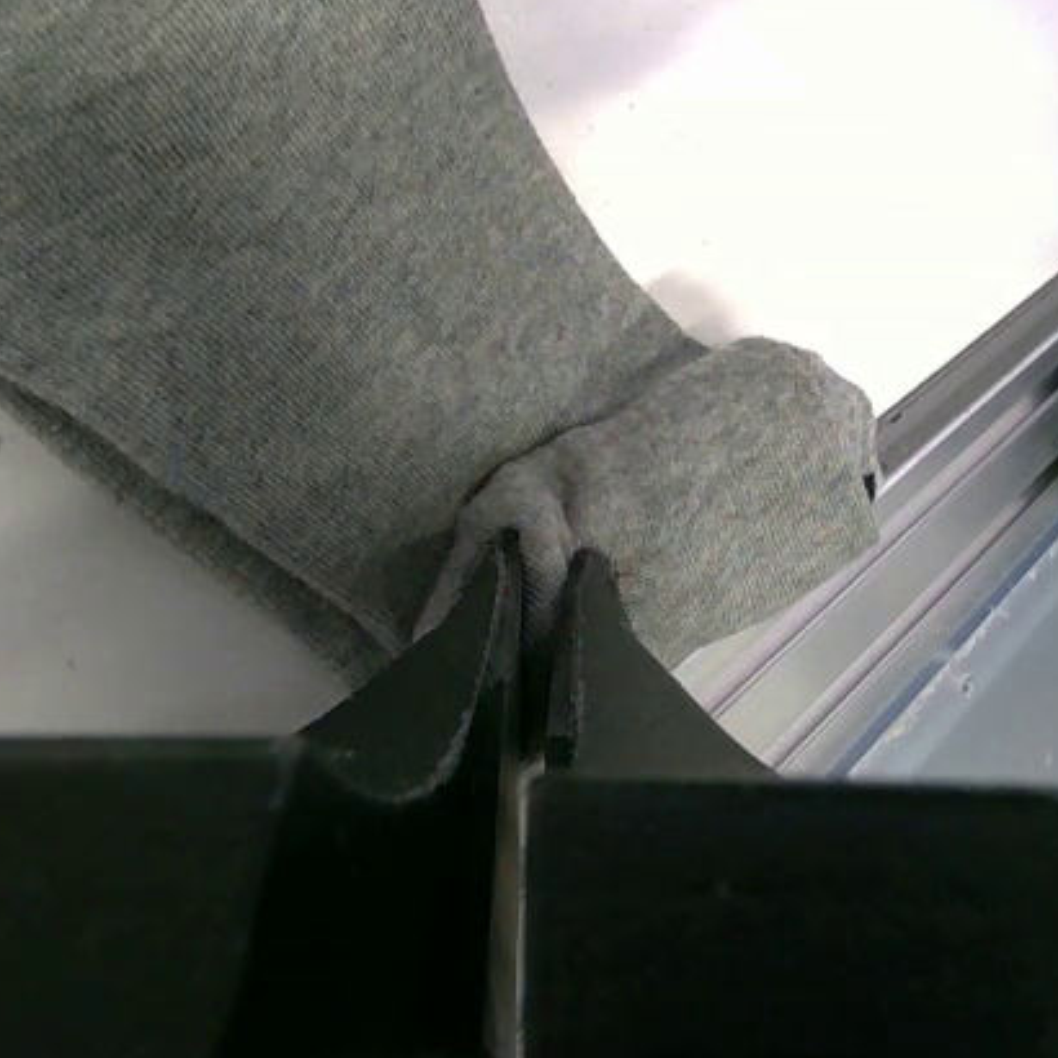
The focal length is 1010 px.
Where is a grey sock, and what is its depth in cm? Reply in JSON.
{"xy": [212, 189], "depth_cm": 12.4}
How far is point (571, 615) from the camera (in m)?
0.112
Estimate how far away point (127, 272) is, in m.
0.120
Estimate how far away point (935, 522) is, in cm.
26.8
